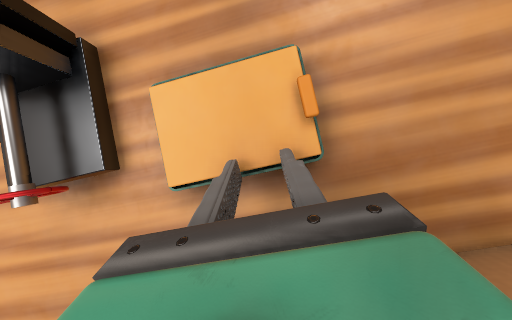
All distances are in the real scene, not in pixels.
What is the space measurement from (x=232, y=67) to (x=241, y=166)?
10.8 cm

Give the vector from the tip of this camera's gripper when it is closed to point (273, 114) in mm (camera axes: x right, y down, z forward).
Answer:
(14, -53, 7)

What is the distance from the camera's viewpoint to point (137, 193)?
25.3 cm

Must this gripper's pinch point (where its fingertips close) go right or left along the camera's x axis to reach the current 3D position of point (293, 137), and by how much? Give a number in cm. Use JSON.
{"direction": "right", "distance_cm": 3.5}

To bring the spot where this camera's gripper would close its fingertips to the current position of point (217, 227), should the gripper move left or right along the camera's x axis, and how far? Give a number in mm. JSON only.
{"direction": "left", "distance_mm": 20}

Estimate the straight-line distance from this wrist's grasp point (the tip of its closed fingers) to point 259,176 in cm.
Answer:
5.1

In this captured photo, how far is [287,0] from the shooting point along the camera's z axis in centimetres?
23.3

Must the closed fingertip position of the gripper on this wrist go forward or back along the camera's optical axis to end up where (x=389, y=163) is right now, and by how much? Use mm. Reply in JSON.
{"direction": "forward", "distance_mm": 31}

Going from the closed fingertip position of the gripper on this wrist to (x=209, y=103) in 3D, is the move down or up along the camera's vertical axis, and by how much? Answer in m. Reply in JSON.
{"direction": "up", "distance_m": 0.067}

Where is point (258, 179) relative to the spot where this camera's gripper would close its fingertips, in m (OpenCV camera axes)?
(-0.001, 0.020, 0.048)

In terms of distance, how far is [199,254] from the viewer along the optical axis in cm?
6.2

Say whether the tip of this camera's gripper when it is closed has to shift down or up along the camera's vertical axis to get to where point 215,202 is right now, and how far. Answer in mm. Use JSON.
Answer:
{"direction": "down", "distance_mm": 21}

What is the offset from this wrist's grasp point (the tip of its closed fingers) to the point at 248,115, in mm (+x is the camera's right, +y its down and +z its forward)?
(-12, -53, 10)

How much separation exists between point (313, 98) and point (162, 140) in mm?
168

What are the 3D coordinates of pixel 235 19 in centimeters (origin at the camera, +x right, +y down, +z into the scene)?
(-2.7, -18.5, 24.0)

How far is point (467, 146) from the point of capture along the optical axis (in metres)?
0.21

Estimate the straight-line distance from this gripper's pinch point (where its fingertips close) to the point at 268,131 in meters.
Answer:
0.04

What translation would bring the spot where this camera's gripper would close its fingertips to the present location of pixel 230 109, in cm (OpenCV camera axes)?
(-3.2, -6.0, 1.3)

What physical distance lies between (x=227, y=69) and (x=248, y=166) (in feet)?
0.35

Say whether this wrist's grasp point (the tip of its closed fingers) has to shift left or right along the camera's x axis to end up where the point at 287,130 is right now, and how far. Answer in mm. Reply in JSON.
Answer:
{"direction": "right", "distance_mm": 29}
